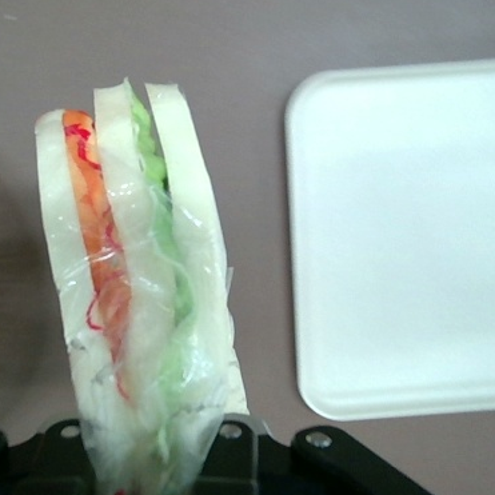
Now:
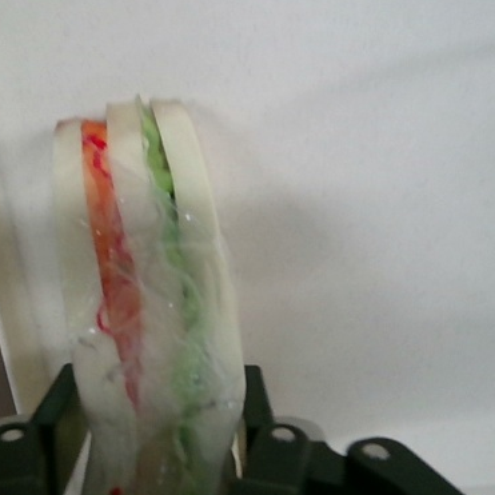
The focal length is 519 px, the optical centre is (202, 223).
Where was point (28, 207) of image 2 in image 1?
[317, 222]
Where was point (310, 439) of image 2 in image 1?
on the gripper
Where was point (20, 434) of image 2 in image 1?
on the gripper
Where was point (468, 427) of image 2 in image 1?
out of view
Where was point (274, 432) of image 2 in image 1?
on the gripper
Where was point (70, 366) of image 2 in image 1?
on the gripper
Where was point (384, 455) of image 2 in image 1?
on the gripper
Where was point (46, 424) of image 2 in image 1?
on the gripper
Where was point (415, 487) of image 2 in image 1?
on the gripper
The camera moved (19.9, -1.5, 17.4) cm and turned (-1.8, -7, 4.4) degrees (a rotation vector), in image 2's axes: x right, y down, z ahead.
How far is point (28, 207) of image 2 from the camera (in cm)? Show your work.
Match in image 1: (317, 222)
Lens distortion: small
Corrected for the turn = (317, 222) rotated by (1.8, 7, -4.4) degrees = (385, 194)
Disparity in x = 385 - 28 = 357 px
Pixels from centre = 385 - 202 = 183 px
Depth = (focal length × move right - pixels from centre × move ahead) / disparity = (519 × 19.9 - 183 × 17.4) / 357 = (10328.1 - 3184.2) / 357 = 7143.9 / 357 = 20.0 cm
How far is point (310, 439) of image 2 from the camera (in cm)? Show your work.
Match in image 1: it moves with the camera, so can't triangulate
Depth by eye ≈ 11.6 cm
